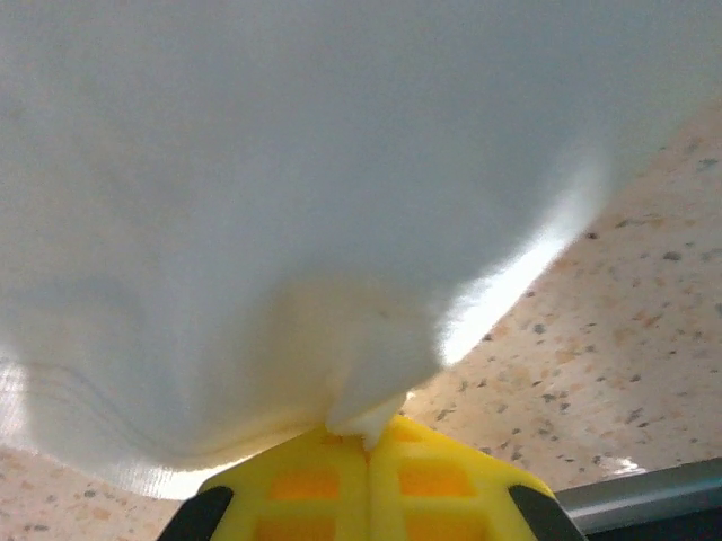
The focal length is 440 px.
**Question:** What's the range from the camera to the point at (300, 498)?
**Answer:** approx. 2.4in

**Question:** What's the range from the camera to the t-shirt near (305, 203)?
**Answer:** approx. 2.9in

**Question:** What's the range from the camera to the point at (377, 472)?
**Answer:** approx. 2.7in

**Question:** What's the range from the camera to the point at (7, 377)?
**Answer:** approx. 3.1in

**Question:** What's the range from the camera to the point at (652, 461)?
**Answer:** approx. 4.1in

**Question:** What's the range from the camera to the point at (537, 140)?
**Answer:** approx. 2.9in

